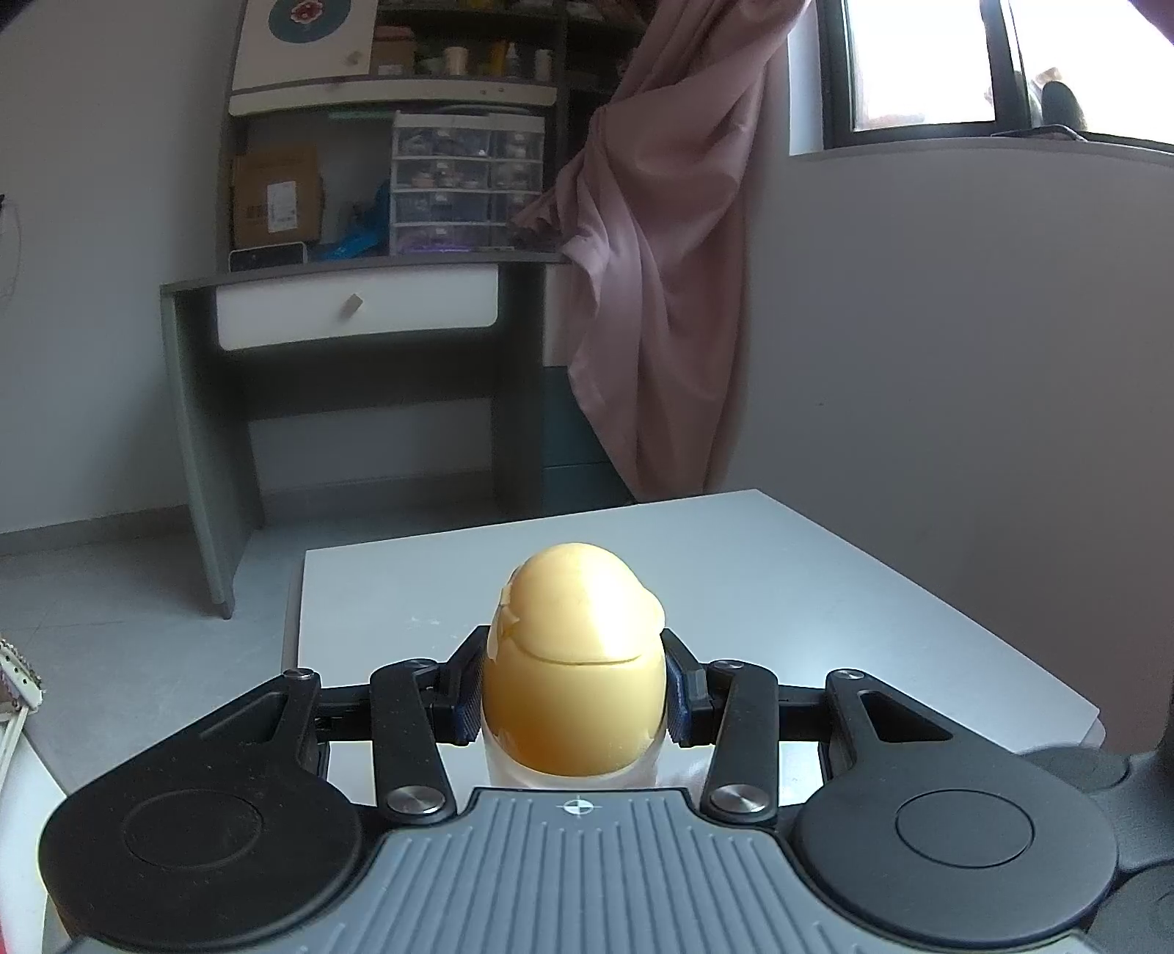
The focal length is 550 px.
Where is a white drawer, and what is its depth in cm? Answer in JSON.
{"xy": [356, 312], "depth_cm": 91.8}
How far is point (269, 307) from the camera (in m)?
0.852
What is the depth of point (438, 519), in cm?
157.5
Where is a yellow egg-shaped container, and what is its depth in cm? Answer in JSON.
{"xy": [575, 671], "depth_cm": 9.9}
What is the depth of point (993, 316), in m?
0.567
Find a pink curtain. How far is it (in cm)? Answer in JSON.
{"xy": [660, 293], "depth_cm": 104.8}
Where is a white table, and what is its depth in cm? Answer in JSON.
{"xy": [807, 587], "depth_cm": 36.2}
